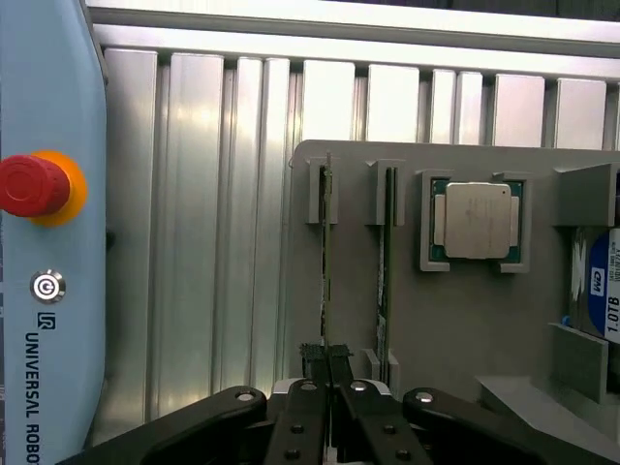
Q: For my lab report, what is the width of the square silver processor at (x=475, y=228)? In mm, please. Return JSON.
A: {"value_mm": 48}
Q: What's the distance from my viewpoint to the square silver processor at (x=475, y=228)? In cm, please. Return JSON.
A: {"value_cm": 21.6}
